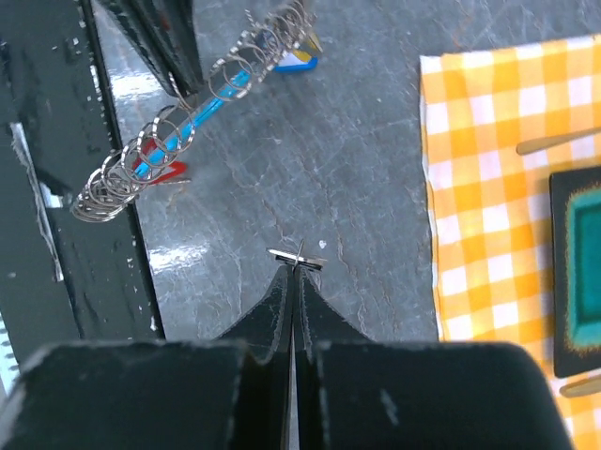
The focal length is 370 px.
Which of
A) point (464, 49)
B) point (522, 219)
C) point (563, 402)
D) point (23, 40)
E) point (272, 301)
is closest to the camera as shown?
point (272, 301)

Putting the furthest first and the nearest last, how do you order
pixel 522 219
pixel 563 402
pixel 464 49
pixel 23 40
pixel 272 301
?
1. pixel 563 402
2. pixel 522 219
3. pixel 464 49
4. pixel 23 40
5. pixel 272 301

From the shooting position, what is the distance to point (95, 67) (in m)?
0.28

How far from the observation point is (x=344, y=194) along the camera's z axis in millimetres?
326

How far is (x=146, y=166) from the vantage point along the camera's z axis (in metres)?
0.17

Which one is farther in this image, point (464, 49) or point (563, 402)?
point (563, 402)

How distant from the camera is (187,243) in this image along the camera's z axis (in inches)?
12.22

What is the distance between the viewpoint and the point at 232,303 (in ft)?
1.06

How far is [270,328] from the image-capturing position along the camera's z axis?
87mm

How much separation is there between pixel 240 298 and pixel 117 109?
18.5 cm

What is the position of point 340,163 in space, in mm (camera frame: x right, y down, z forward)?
(36, -55, 322)

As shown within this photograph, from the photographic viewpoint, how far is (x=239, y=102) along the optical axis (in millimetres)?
301

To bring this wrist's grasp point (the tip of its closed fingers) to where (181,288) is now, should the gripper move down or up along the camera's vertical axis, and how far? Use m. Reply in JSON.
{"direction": "down", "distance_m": 0.033}

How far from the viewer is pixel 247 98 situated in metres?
0.30

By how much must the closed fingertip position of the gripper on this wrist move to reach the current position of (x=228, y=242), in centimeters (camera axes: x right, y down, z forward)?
(-5.8, -0.7, 16.7)

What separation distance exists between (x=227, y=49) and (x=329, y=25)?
0.09 m

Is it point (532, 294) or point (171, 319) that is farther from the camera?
point (532, 294)

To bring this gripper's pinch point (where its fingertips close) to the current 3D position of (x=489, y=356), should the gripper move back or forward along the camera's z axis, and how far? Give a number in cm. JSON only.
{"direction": "back", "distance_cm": 11.6}

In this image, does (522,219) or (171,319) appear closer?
(171,319)

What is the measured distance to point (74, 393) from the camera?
3.1 cm

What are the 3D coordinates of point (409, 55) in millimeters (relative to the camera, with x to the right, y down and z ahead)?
(97, -149, 319)

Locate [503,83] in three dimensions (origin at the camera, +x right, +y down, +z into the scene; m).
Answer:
(0.186, -0.129, 0.329)

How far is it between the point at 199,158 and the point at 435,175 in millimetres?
207

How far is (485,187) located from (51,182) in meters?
0.37

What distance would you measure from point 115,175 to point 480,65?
0.31 meters

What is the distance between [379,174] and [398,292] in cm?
11.3

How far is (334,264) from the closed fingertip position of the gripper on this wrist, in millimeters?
188
